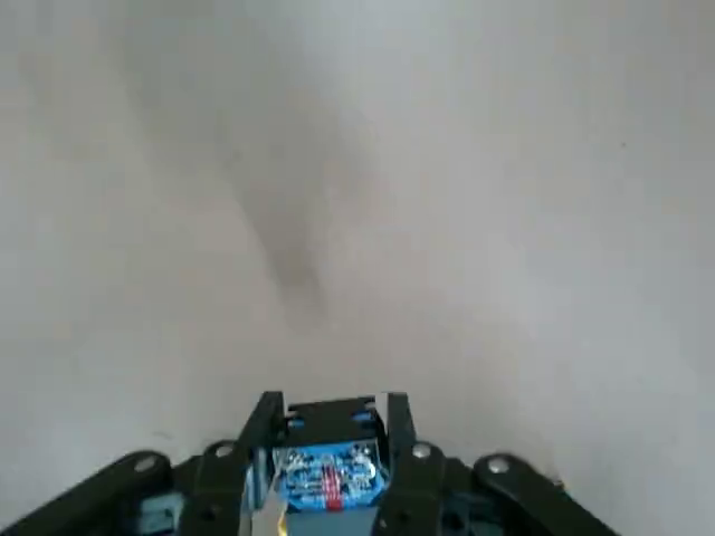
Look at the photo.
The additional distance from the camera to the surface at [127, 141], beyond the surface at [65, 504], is 21.3 centimeters.
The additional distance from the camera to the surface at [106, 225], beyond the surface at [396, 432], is 19.6 centimeters.
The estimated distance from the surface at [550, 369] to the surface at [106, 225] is 33.8 centimeters.
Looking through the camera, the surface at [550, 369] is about 30.7 centimeters away.
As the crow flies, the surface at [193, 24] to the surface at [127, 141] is 9.1 centimeters.
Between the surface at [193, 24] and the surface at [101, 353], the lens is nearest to the surface at [193, 24].
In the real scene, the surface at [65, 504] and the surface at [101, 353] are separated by 29.3 centimeters, point to point.
